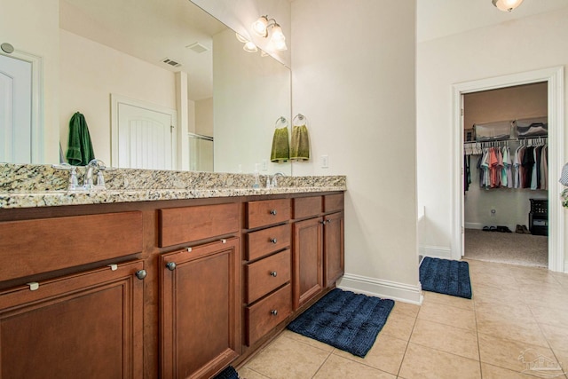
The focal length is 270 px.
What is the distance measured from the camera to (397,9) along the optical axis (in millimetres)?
2043

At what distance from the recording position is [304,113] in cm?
245

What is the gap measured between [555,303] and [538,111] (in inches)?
169

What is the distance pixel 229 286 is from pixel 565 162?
332cm

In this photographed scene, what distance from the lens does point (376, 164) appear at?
214cm

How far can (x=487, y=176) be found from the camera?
485cm

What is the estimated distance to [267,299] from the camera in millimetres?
1380

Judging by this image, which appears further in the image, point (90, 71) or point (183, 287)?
point (90, 71)

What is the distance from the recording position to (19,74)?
99 cm

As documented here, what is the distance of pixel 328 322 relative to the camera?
67.0 inches

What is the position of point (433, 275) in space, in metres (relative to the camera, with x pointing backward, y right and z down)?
(-2.59, 1.42, 0.82)

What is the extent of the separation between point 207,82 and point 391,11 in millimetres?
1502

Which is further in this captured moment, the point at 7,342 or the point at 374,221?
the point at 374,221

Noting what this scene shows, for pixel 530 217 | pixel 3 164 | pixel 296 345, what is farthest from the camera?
pixel 530 217

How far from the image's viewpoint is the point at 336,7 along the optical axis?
229 cm

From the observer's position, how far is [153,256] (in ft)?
2.92

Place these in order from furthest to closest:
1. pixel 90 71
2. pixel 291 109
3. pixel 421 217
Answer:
pixel 421 217 > pixel 291 109 > pixel 90 71

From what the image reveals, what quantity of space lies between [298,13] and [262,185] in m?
1.65

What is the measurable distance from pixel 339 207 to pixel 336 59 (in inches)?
48.9

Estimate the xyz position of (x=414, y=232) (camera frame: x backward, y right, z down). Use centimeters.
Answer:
(-202, 97, 32)

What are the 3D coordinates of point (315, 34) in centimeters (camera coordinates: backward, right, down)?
(-239, 28, -137)

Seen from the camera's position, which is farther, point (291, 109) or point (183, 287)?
point (291, 109)

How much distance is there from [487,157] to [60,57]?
5867 millimetres
